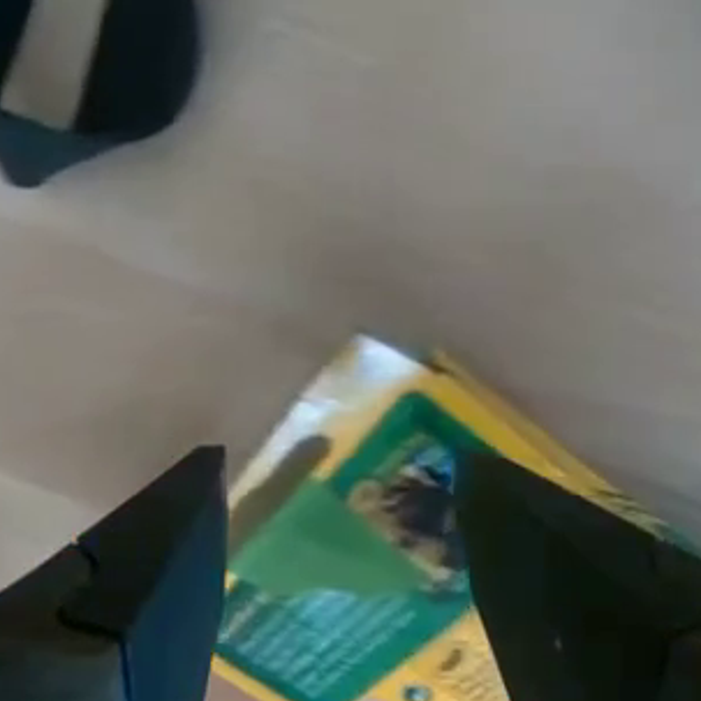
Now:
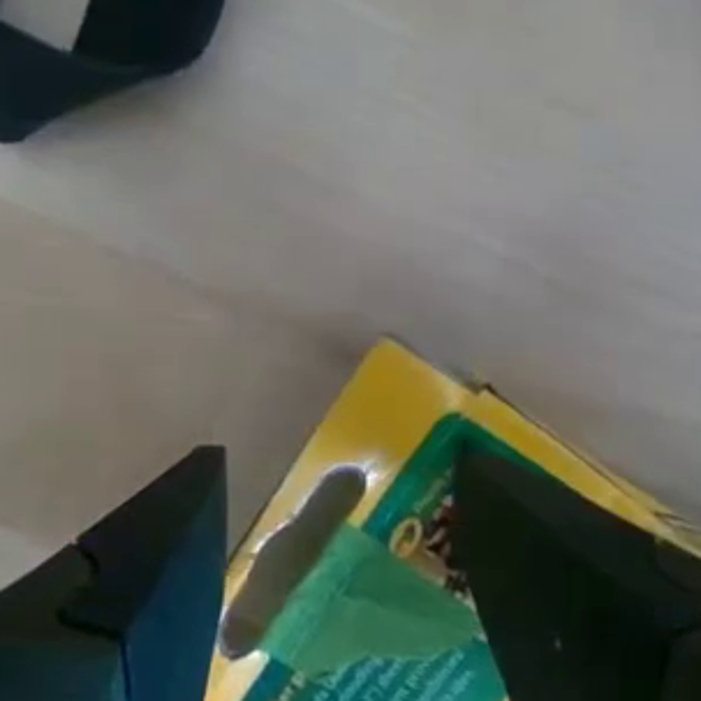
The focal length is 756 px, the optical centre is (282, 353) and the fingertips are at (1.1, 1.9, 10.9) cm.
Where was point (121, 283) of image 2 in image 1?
[132, 291]
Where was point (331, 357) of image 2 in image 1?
[310, 346]
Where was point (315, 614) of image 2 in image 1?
[279, 548]
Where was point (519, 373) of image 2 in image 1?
[482, 362]
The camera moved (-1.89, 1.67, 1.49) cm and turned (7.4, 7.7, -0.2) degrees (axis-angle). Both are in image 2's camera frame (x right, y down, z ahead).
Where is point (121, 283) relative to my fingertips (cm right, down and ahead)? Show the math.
Match in image 1: (132, 291)
Lens distortion: small
Without the rotation = (132, 291) rotated by (-7.4, -7.7, 0.2) degrees = (23, 388)
Disparity in y = 388 - 283 = 105 px
Pixels from centre = 388 - 353 = 35 px
Depth = (focal length * move down - pixels from centre * move ahead) / disparity = (756 * 1.67 - 35 * 1.49) / 105 = (1262.52 - 52.15) / 105 = 1210.37 / 105 = 11.5 cm
Right of the camera = (x - centre x) * depth / focal length = (121 - 282) * 11.5 / 756 = -2.4 cm
Down from the camera = (y - centre y) * depth / focal length = (283 - 353) * 11.5 / 756 = -1.1 cm
From the fingertips = (right, down, depth) - fingertips = (-2.4, -1.1, 11.5) - (1.1, 1.9, 10.9) = (-3.5, -3.0, 0.6) cm
Between the fingers? no
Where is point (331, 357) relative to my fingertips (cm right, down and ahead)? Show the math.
Match in image 1: (310, 346)
Lens distortion: small
Without the rotation = (310, 346) rotated by (-7.4, -7.7, 0.2) degrees = (208, 444)
Disparity in x = 208 - 331 = -123 px
Pixels from centre = 208 - 282 = -74 px
Depth = (focal length * move right - pixels from centre * move ahead) / disparity = (756 * (-1.89) - (-74) * 1.49) / (-123) = (-1428.84 - (-110.26)) / (-123) = -1318.58 / (-123) = 10.7 cm
Right of the camera = (x - centre x) * depth / focal length = (331 - 282) * 10.7 / 756 = 0.7 cm
Down from the camera = (y - centre y) * depth / focal length = (357 - 353) * 10.7 / 756 = 0.1 cm
From the fingertips = (right, down, depth) - fingertips = (0.7, 0.1, 10.7) - (1.1, 1.9, 10.9) = (-0.4, -1.8, -0.2) cm
Between the fingers? maybe
